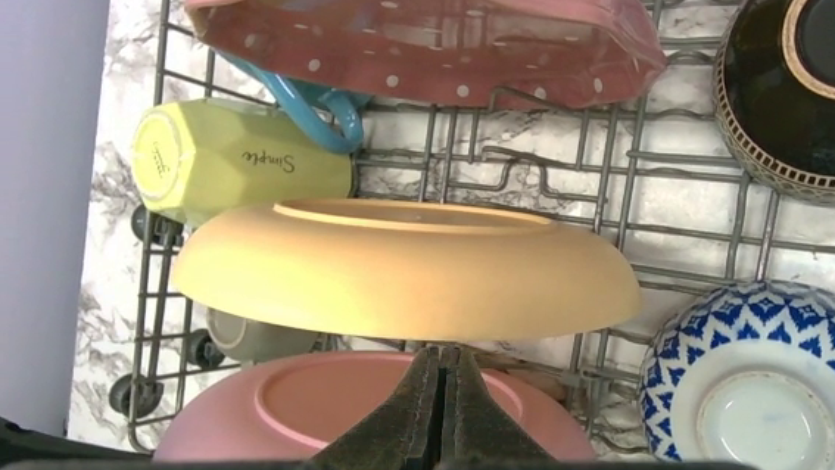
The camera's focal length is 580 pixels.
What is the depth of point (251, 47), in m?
0.268
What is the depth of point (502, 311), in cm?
17.2
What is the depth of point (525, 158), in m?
0.337
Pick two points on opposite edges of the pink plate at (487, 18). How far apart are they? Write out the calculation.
True size ≈ 16.7 cm
Opposite edges: (192, 18), (648, 18)
Apparent size = 648 − 192 = 456 px
